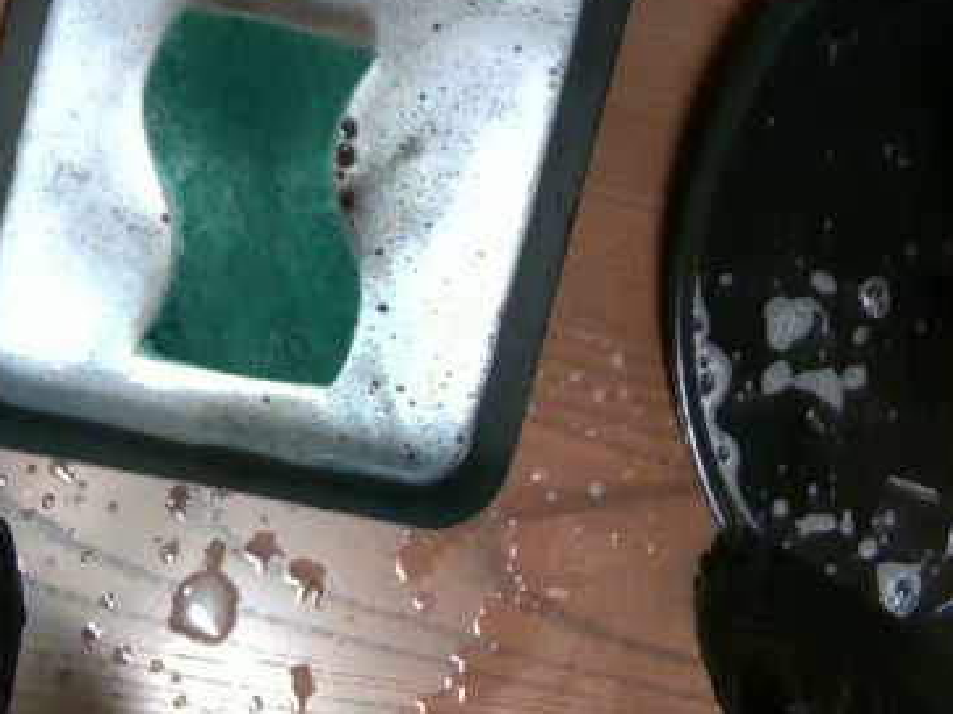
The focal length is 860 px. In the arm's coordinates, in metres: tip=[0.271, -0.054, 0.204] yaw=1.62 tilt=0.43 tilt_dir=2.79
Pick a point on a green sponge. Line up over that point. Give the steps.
Green sponge: pixel (258, 190)
Where the gripper would land: (257, 337)
Offset right in the image ≈ 0.000 m
Offset up in the image ≈ 0.047 m
Image right, in the arm's axes = (cos(yaw), sin(yaw)) = (cos(1.62), sin(1.62)) = (-0.049, 0.999)
Image up, in the arm's axes = (-sin(yaw), cos(yaw)) = (-0.999, -0.049)
Move = offset right × image right + offset up × image up = 0.000 × (-0.049, 0.999) + 0.047 × (-0.999, -0.049) = (-0.047, -0.002) m
Goal = tip + move = (0.271, -0.054) + (-0.047, -0.002) = (0.224, -0.056) m
Distance to move = √((-0.047)² + (-0.002)²) = 0.047 m
Lined up to begin with (within 0.02 m)? 0.047 ≥ 0.02, so no
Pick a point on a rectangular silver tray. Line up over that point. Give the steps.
Rectangular silver tray: pixel (14, 187)
Where the gripper would land: (257, 337)
Offset right in the image ≈ -0.078 m
Offset up in the image ≈ 0.048 m
Image right, in the arm's axes = (cos(yaw), sin(yaw)) = (cos(1.62), sin(1.62)) = (-0.049, 0.999)
Image up, in the arm's axes = (-sin(yaw), cos(yaw)) = (-0.999, -0.049)
Move = offset right × image right + offset up × image up = -0.078 × (-0.049, 0.999) + 0.048 × (-0.999, -0.049) = (-0.044, -0.080) m
Goal = tip + move = (0.271, -0.054) + (-0.044, -0.080) = (0.227, -0.134) m
Distance to move = √((-0.044)² + (-0.080)²) = 0.091 m
Lined up to begin with (within 0.02 m)? 0.091 ≥ 0.02, so no
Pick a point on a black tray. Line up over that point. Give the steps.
Black tray: pixel (828, 397)
Where the gripper would land: (257, 337)
Offset right in the image ≈ 0.226 m
Offset up in the image ≈ -0.030 m
Image right, in the arm's axes = (cos(yaw), sin(yaw)) = (cos(1.62), sin(1.62)) = (-0.049, 0.999)
Image up, in the arm's axes = (-sin(yaw), cos(yaw)) = (-0.999, -0.049)
Move = offset right × image right + offset up × image up = 0.226 × (-0.049, 0.999) + (-0.030) × (-0.999, -0.049) = (0.019, 0.227) m
Goal = tip + move = (0.271, -0.054) + (0.019, 0.227) = (0.290, 0.173) m
Distance to move = √(0.019² + 0.227²) = 0.228 m
Lined up to begin with (within 0.02 m)? 0.228 ≥ 0.02, so no
